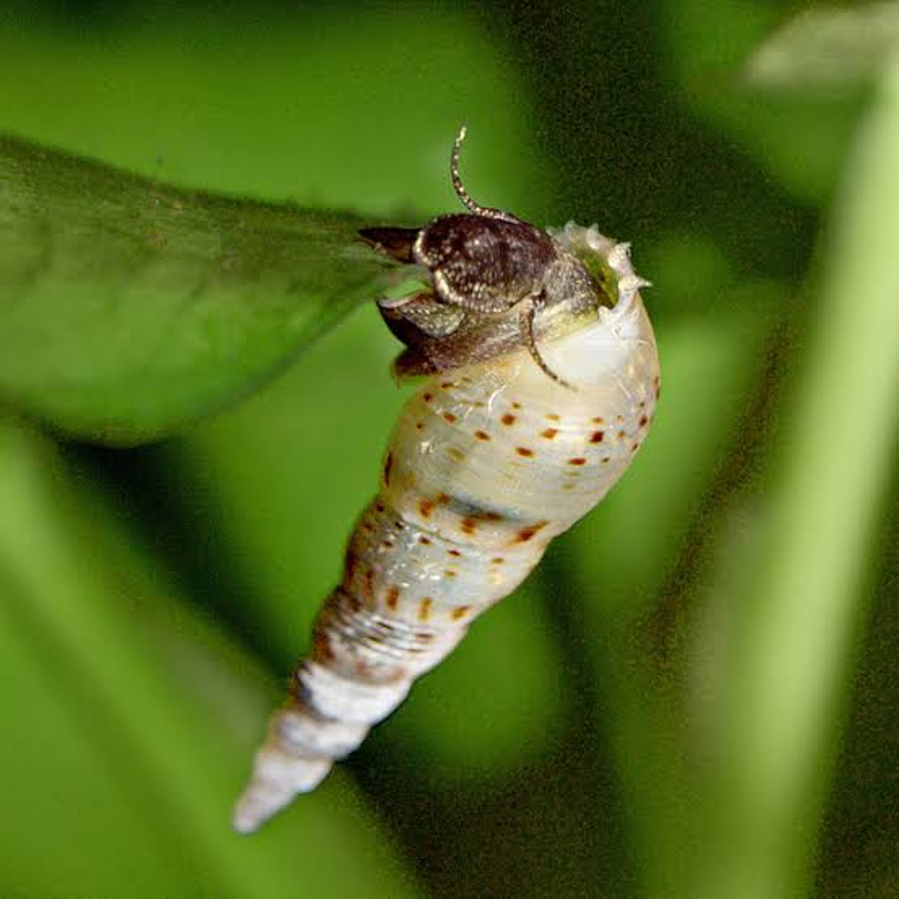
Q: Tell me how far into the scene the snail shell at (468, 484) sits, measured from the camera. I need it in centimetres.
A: 6
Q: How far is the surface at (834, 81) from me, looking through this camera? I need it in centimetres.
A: 7
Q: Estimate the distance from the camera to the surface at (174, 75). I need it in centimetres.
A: 7
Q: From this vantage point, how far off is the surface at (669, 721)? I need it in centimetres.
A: 7
